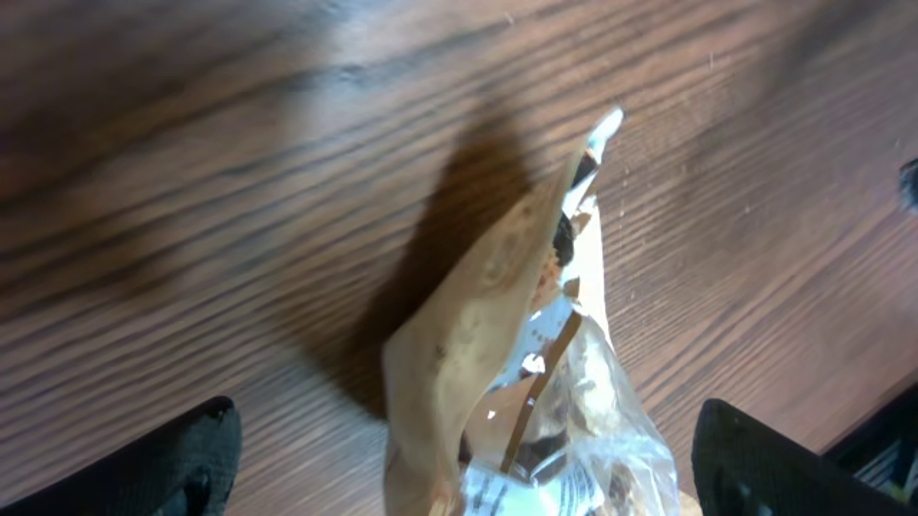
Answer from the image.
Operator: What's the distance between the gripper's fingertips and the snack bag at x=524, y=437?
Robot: 1.9 cm.
